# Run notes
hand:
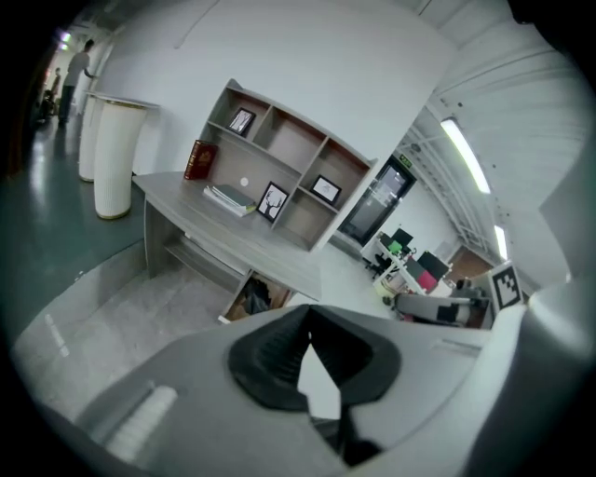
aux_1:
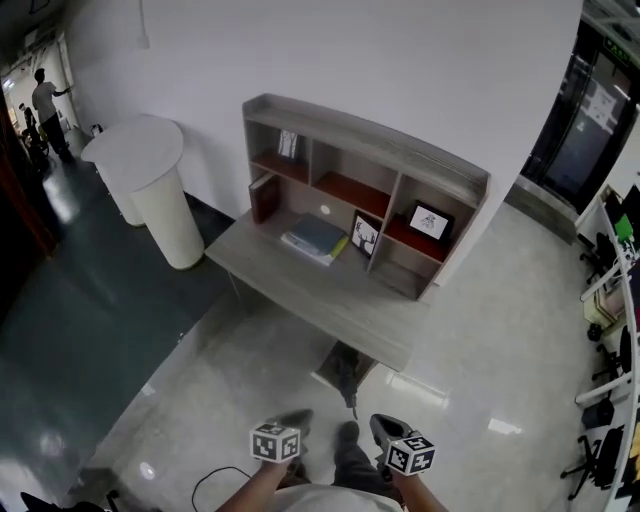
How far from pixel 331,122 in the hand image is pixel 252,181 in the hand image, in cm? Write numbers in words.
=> fifty-seven centimetres
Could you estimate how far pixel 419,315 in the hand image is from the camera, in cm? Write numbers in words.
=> fifteen centimetres
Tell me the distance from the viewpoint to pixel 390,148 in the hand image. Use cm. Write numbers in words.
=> sixty-five centimetres
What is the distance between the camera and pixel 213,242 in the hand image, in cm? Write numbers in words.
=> forty-seven centimetres
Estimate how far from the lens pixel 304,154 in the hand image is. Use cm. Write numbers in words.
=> seventy-three centimetres
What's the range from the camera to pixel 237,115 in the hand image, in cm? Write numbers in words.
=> sixty-three centimetres
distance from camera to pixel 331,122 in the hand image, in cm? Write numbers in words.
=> sixty-four centimetres
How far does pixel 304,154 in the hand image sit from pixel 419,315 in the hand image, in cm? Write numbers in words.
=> eighty-three centimetres
